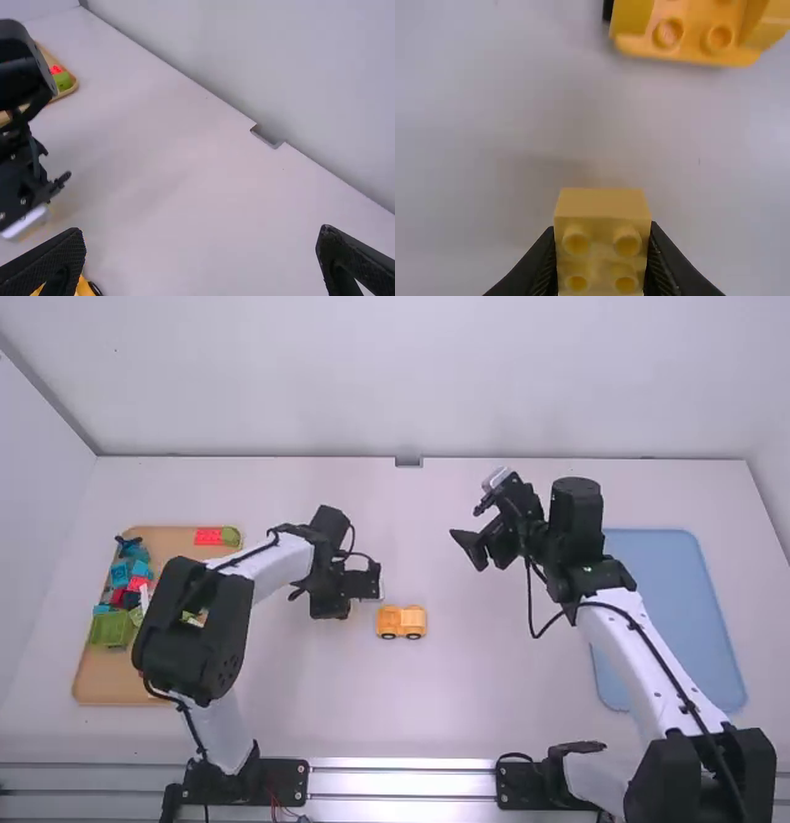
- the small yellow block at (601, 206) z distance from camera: 0.083m.
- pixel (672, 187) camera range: 0.119m.
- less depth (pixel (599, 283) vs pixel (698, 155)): Pixel (599, 283).
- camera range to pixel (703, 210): 0.123m.
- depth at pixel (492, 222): 0.122m.
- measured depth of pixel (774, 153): 0.115m.
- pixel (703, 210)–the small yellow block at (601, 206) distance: 0.067m.
